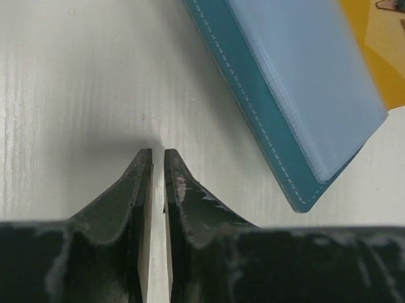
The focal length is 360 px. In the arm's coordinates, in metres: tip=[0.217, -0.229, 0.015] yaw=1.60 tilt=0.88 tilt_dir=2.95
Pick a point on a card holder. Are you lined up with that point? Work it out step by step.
Card holder: pixel (237, 78)
Going straight down, the gripper lands at: (153, 154)
Offset right in the image ~ 0.027 m
Offset up in the image ~ 0.031 m
Image right, in the arm's axes = (cos(yaw), sin(yaw)) = (cos(1.60), sin(1.60)) = (-0.029, 1.000)
Image up, in the arm's axes = (-sin(yaw), cos(yaw)) = (-1.000, -0.029)
Move = offset right * image right + offset up * image up = 0.027 * (-0.029, 1.000) + 0.031 * (-1.000, -0.029) = (-0.032, 0.026) m
New position = tip + move = (0.217, -0.229) + (-0.032, 0.026) = (0.185, -0.203) m
Length of the move = sqrt((-0.032)**2 + 0.026**2) = 0.041 m
Lined up (within 0.02 m)? 0.041 >= 0.02, so no
